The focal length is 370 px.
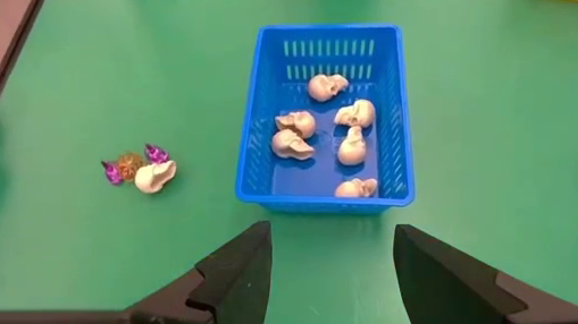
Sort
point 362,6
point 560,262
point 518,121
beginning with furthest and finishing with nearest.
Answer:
point 362,6, point 518,121, point 560,262

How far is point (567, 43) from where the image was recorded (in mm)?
332

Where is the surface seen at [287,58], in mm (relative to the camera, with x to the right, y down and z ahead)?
(-1, -88, 315)

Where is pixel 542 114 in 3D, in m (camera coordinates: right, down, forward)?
(0.214, -0.040, 0.303)

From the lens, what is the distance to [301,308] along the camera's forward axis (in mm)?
253

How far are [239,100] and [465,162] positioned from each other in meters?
0.204

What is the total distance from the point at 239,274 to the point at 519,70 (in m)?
0.350

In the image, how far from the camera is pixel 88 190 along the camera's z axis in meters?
0.317

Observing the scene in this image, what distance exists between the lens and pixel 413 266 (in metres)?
0.088

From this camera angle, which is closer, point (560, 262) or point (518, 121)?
point (560, 262)

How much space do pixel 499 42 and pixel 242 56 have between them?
0.805ft

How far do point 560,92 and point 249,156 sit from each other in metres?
0.275

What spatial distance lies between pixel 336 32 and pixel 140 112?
0.195 meters

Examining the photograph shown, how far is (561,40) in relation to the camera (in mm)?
334

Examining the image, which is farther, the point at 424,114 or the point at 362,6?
the point at 362,6

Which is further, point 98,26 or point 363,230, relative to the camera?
point 98,26

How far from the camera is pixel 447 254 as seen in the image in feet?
0.263

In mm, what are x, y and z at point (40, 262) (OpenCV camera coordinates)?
(-198, 80, 291)

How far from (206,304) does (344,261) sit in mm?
220

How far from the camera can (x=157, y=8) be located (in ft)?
1.353

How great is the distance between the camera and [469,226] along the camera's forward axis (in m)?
0.268

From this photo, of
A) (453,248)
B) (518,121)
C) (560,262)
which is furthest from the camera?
(518,121)

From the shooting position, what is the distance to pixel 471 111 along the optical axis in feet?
1.022
